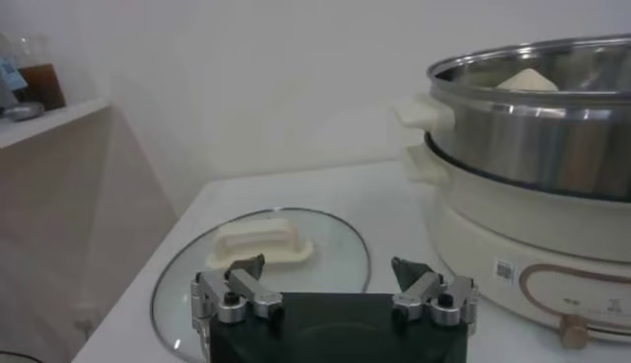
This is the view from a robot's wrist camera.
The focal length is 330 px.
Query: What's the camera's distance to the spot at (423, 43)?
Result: 22.8 in.
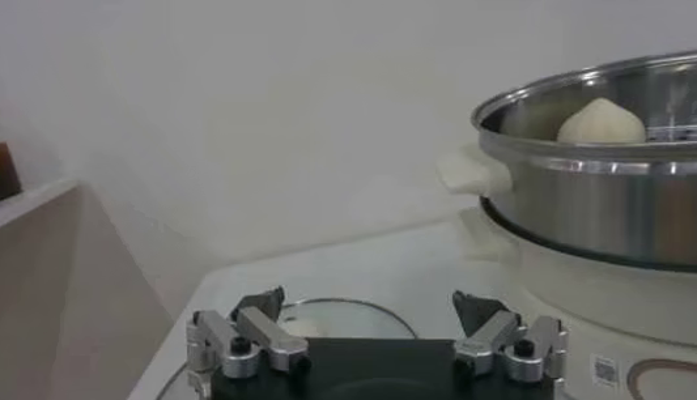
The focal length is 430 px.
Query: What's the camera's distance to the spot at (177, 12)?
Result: 23.6 in.
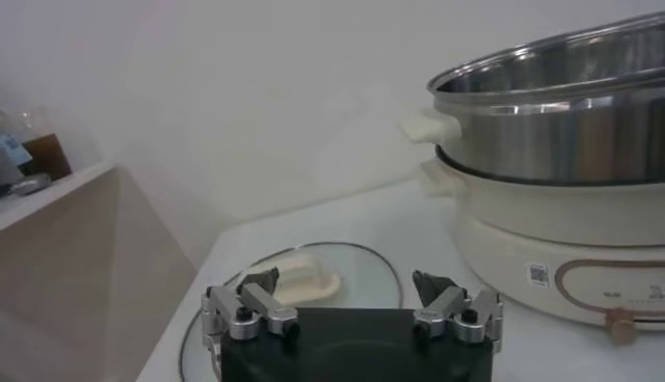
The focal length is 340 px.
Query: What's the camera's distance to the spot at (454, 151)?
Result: 12.9 in.
